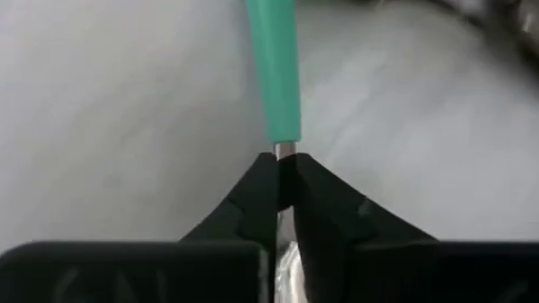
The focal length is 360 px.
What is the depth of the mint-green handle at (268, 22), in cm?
10.9
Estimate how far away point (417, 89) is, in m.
0.119
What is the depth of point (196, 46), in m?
0.113
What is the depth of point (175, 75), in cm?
11.1
